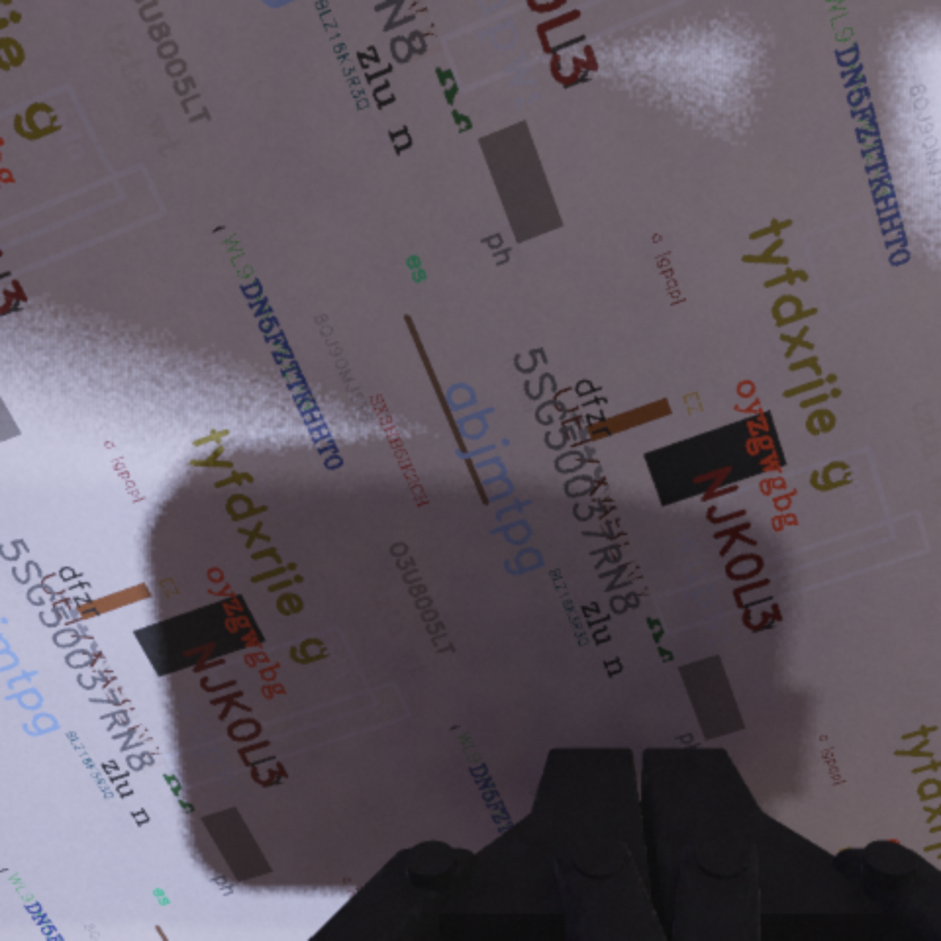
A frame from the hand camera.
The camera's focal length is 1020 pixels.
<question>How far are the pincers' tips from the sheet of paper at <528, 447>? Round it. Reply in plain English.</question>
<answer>Looks like 5 cm.</answer>
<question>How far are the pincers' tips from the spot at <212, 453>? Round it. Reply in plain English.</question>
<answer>Looks like 6 cm.</answer>
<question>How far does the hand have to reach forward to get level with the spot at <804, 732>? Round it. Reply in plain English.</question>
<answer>Still 1 cm.</answer>
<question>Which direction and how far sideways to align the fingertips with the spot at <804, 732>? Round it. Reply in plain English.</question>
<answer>Should be 2 cm to the right.</answer>
